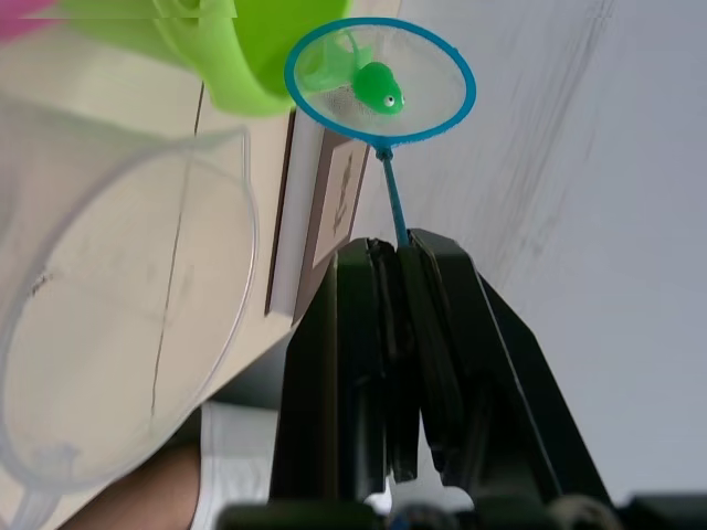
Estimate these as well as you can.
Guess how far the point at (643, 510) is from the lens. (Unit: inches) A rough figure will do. Maybe 2 in.
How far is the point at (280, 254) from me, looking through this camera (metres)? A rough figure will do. That's 0.47 m.
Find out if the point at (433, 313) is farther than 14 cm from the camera Nope.
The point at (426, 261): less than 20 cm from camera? Yep.
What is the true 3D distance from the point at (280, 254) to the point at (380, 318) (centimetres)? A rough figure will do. About 41 cm apart.
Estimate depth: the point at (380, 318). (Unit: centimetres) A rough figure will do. Approximately 7 cm.
